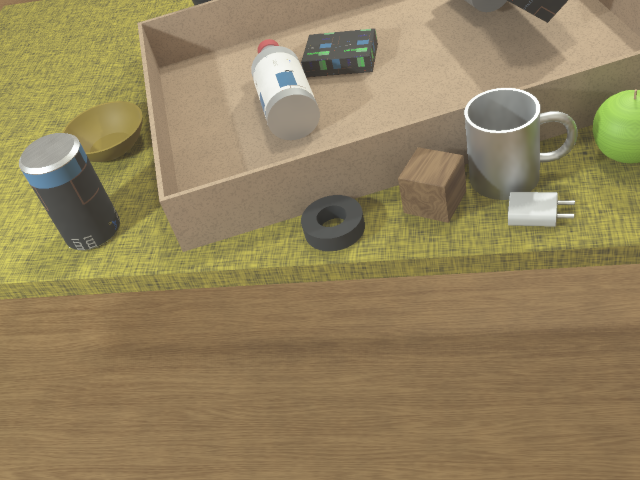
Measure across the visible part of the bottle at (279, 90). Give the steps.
Real size ≈ 6.0 cm
Edges: (259, 98), (306, 80)
Size in pixels = √((306 - 259)² + (98 - 80)²) = 50 px
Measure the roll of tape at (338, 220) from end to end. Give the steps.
Real size ≈ 6.3 cm
Edges: (303, 230), (362, 215)
Size in pixels = √((362 - 303)² + (230 - 215)²) = 61 px
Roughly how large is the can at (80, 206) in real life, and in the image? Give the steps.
Real size ≈ 13.3 cm
Edges: (39, 138), (103, 244)
Size in pixels = √((103 - 39)² + (244 - 138)²) = 124 px
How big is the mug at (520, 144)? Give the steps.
Real size ≈ 10.9 cm
Edges: (467, 144), (574, 144)
Size in pixels = 574 - 467 = 107 px
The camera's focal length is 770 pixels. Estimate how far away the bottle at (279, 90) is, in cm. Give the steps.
Depth = focal length × real size / size in pixels = 770 × 6.0 / 50 = 92.4 cm
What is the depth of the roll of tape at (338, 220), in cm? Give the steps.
Depth = focal length × real size / size in pixels = 770 × 6.3 / 61 = 79.5 cm
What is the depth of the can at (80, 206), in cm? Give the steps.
Depth = focal length × real size / size in pixels = 770 × 13.3 / 124 = 82.6 cm
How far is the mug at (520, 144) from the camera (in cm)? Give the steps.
Depth = focal length × real size / size in pixels = 770 × 10.9 / 107 = 78.4 cm
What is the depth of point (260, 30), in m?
1.12
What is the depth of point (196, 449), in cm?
161.0
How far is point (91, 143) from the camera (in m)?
1.01
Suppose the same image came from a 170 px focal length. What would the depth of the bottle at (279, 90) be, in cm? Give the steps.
Depth = focal length × real size / size in pixels = 170 × 6.0 / 50 = 20.4 cm
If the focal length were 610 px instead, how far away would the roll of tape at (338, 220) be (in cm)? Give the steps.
Depth = focal length × real size / size in pixels = 610 × 6.3 / 61 = 63.0 cm
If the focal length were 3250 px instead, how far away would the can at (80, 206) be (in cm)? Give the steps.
Depth = focal length × real size / size in pixels = 3250 × 13.3 / 124 = 348.6 cm
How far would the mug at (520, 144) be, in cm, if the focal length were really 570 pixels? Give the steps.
Depth = focal length × real size / size in pixels = 570 × 10.9 / 107 = 58.1 cm
